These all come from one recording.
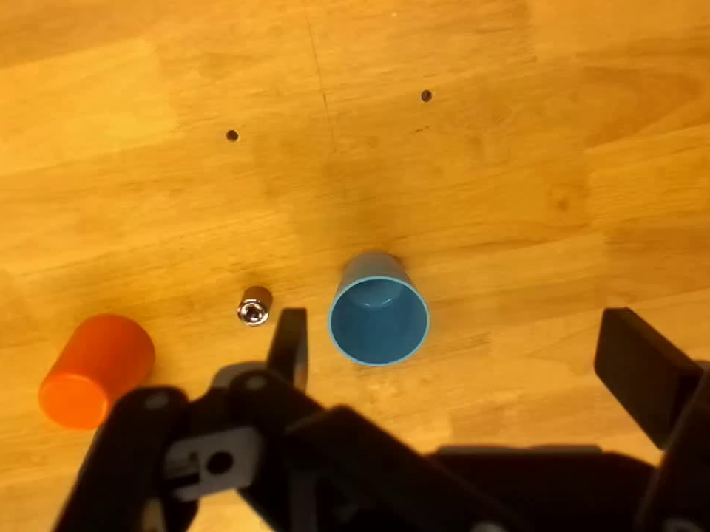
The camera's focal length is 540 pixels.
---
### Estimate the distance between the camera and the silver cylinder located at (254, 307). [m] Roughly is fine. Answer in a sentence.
The image puts the silver cylinder located at (254, 307) at a depth of 0.47 metres.

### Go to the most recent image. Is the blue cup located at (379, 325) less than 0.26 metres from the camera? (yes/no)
No.

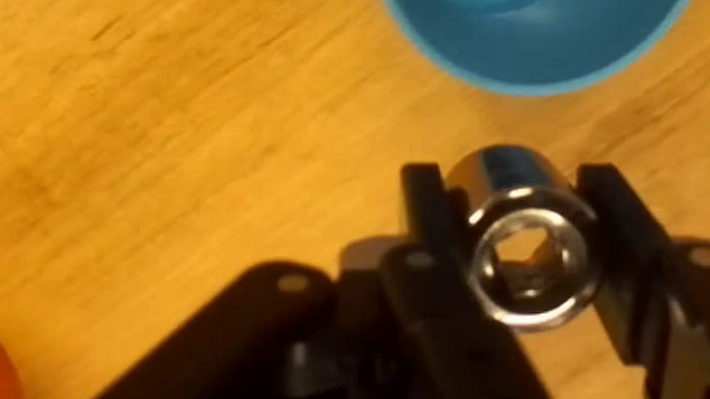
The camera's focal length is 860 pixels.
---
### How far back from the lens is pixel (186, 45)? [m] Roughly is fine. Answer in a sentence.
The estimated depth of pixel (186, 45) from the camera is 0.28 metres.

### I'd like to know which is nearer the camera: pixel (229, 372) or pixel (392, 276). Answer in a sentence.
From the camera's viewpoint, the closer of pixel (229, 372) and pixel (392, 276) is pixel (229, 372).

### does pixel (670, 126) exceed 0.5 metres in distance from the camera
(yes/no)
No.

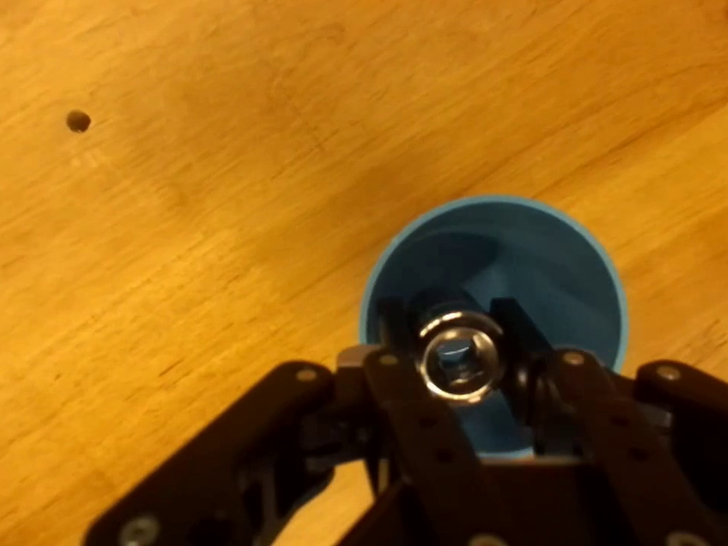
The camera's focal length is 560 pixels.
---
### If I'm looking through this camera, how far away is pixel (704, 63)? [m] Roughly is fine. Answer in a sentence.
Pixel (704, 63) has a depth from the camera of 0.24 metres.

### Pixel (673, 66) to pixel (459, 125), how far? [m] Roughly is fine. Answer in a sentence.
Pixel (673, 66) and pixel (459, 125) are 0.10 metres apart.

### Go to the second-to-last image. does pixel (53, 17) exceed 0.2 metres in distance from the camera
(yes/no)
Yes.

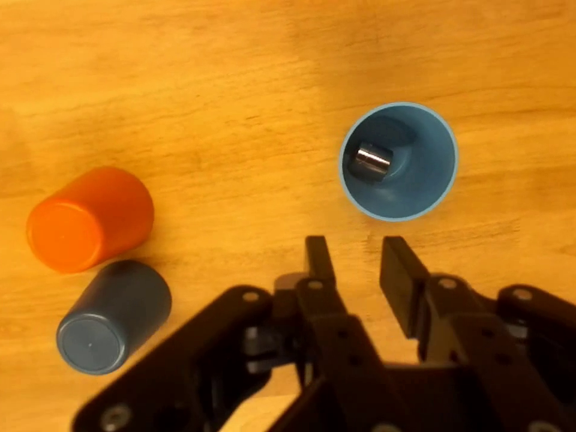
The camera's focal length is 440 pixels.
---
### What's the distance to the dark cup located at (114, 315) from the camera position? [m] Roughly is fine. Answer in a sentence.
Measured from the camera, the dark cup located at (114, 315) is 0.32 metres away.

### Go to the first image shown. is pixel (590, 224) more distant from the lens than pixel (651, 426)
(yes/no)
Yes.

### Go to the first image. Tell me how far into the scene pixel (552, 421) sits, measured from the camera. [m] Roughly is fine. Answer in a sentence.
The distance from the camera to pixel (552, 421) is 0.55 metres.

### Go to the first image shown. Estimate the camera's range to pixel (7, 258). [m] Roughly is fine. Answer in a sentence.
The image puts pixel (7, 258) at a depth of 0.48 metres.

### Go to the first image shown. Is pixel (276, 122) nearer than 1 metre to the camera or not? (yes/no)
Yes.

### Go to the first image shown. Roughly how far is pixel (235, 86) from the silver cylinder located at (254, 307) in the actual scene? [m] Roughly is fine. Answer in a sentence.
The real-world distance between pixel (235, 86) and the silver cylinder located at (254, 307) is approximately 0.18 metres.

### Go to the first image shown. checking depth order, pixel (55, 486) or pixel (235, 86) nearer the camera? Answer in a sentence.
Weighing pixel (55, 486) against pixel (235, 86) for camera distance, the nearer is pixel (235, 86).

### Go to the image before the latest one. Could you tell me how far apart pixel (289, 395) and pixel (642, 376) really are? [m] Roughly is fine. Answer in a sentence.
The vector from pixel (289, 395) to pixel (642, 376) has a length of 0.08 metres.

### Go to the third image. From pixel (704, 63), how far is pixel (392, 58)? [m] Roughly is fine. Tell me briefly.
Straight-line distance, pixel (704, 63) to pixel (392, 58): 0.14 metres.

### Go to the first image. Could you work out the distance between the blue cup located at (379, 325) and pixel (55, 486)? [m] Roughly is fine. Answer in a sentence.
The distance from the blue cup located at (379, 325) to pixel (55, 486) is 0.40 metres.

